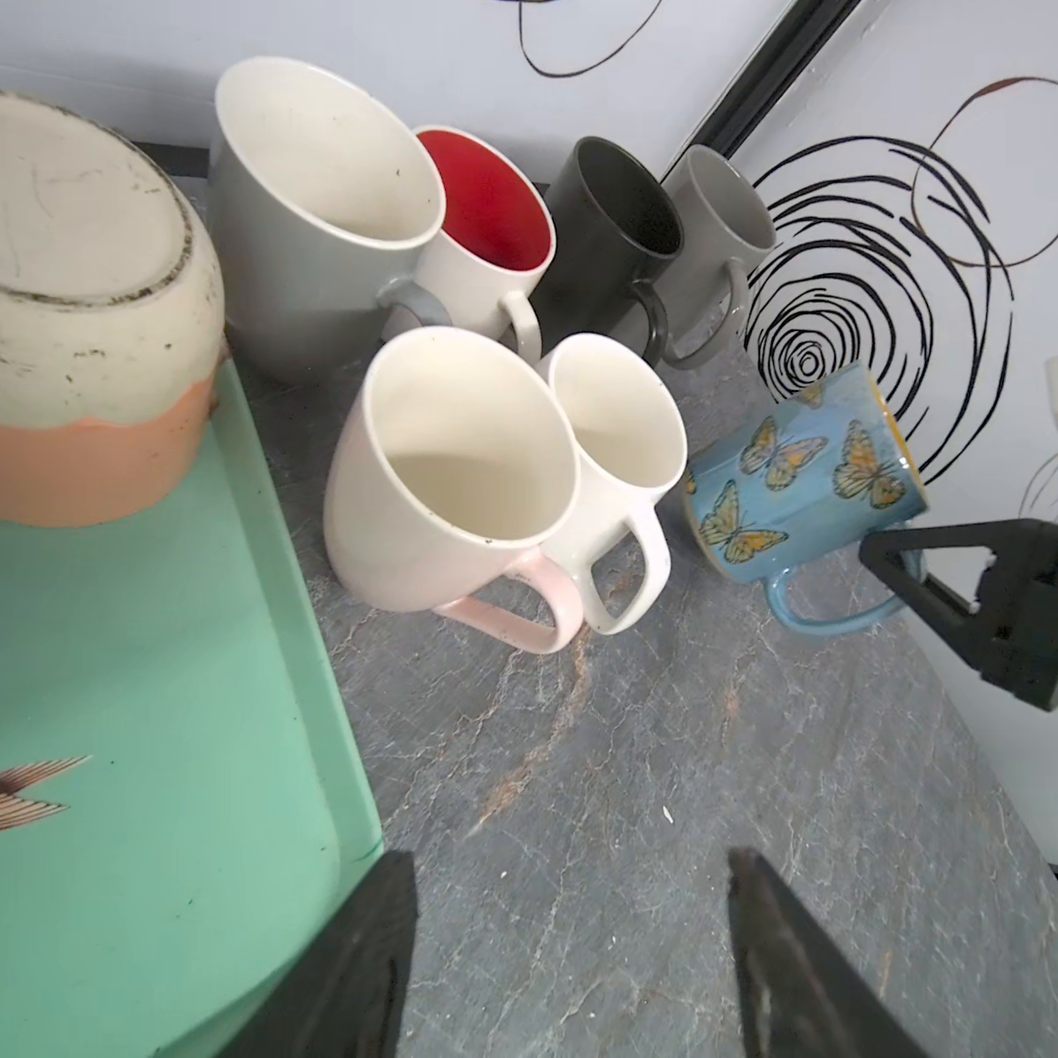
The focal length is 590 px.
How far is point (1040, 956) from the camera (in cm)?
45.2
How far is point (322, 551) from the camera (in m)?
0.261
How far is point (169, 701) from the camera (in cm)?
20.7
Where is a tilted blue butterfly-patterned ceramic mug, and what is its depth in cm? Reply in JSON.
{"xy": [795, 482], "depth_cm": 31.2}
